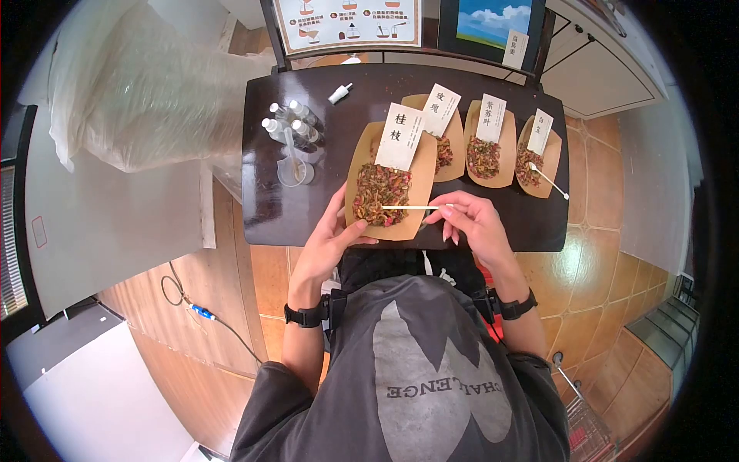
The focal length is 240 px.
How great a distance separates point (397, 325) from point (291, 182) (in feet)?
0.999

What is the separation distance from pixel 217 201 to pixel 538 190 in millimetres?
1327

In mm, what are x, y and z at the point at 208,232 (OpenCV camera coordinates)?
(-792, -40, 1150)

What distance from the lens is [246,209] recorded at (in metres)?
0.477

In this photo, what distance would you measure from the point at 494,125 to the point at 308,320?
49.9 centimetres

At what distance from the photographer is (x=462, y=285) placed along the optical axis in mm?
454

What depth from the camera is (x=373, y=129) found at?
1.015 ft

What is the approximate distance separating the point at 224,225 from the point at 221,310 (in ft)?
1.823

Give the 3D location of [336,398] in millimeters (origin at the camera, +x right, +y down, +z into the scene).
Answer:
(-16, 180, 224)

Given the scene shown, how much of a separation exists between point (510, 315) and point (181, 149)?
2.571 ft

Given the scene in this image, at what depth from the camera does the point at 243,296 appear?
4.014ft

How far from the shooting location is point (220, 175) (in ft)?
3.423

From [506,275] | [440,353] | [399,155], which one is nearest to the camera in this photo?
[440,353]

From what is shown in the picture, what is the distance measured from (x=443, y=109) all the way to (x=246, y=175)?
1.395 ft

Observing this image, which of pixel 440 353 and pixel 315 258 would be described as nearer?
pixel 440 353

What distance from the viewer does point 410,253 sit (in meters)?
0.477

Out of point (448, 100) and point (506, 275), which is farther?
point (448, 100)

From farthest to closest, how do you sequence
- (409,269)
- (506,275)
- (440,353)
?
(409,269)
(506,275)
(440,353)

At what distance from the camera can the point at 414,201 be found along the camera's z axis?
13.71 inches

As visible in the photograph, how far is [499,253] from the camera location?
26.2 centimetres

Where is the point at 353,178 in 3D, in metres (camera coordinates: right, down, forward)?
(0.004, -0.087, 0.331)

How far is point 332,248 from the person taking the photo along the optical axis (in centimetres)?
31.0

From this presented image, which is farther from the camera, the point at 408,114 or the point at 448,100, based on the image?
the point at 448,100
